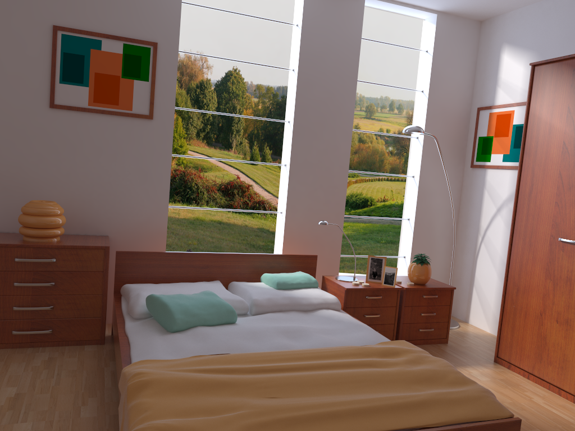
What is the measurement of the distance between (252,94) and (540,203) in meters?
3.58

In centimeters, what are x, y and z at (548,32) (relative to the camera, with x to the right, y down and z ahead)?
(192, -134, 365)

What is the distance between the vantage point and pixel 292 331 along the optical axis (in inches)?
105

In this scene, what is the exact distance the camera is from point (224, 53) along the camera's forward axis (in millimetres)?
5620

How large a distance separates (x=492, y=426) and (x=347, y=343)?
84cm

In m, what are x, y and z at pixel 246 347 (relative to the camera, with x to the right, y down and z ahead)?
(-0.20, 0.64, 2.39)

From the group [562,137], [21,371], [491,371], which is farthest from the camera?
[491,371]

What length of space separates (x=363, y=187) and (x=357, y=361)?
4.05 metres

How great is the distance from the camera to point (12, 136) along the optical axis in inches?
124

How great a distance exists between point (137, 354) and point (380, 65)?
15.8 ft

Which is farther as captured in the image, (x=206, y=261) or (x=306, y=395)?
(x=206, y=261)

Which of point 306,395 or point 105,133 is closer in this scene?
point 306,395

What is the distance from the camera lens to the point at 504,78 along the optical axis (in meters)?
4.03

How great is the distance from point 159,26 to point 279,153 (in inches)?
107

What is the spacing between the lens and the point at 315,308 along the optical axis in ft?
10.2

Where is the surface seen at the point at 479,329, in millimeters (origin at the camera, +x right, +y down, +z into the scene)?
(1591, 943, 4132)

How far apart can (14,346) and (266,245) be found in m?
3.40

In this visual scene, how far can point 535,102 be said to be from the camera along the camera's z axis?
10.4 ft

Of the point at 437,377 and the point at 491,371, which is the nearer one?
the point at 437,377

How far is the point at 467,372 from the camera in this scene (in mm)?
3141

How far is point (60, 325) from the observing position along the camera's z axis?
2991mm

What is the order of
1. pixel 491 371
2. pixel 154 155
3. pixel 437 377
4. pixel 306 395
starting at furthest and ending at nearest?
1. pixel 154 155
2. pixel 491 371
3. pixel 437 377
4. pixel 306 395

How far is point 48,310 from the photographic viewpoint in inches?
116
